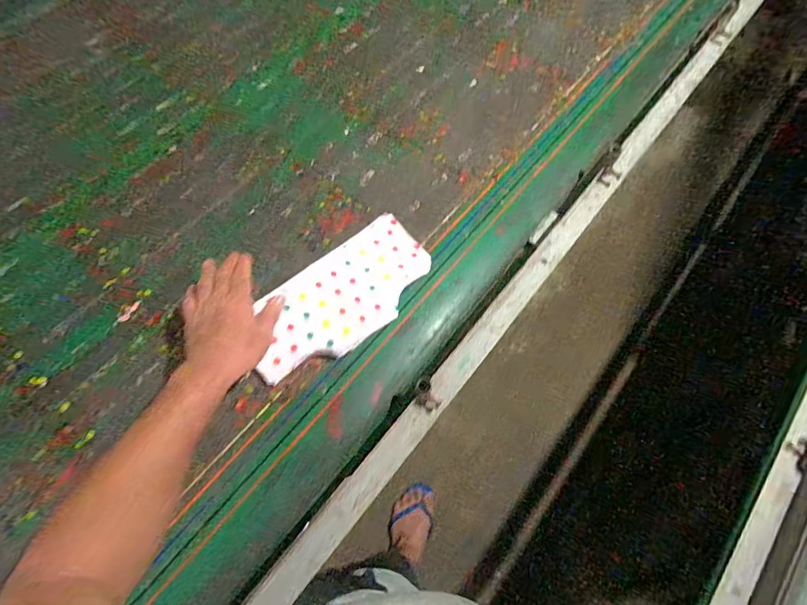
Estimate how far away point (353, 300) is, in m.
0.626
